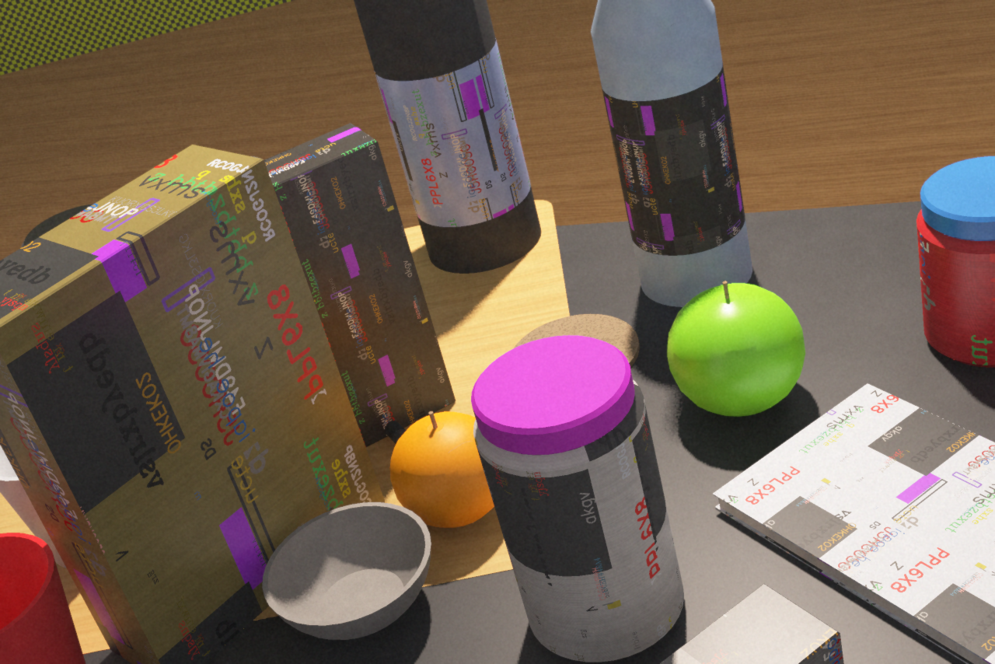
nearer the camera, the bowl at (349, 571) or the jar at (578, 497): the jar
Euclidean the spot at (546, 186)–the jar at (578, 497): 2118 mm
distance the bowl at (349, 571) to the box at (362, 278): 171 mm
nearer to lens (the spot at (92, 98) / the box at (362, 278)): the box at (362, 278)
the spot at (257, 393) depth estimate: 703 mm
